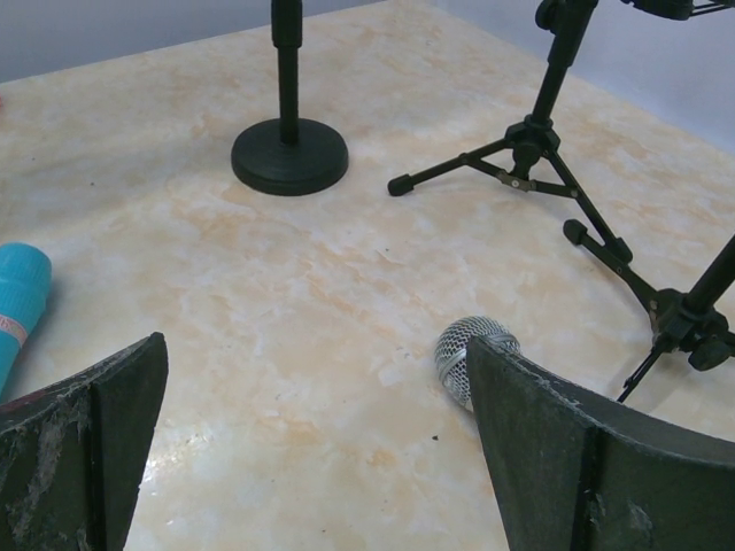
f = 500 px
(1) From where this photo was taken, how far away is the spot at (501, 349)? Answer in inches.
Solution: 5.2 inches or so.
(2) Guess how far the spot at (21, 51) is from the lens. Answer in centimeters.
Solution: About 56.7 centimeters.
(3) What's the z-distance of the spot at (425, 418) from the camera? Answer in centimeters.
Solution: Around 30.1 centimeters.
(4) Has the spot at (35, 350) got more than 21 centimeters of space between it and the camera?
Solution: Yes
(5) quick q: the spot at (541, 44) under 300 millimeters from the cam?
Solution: No
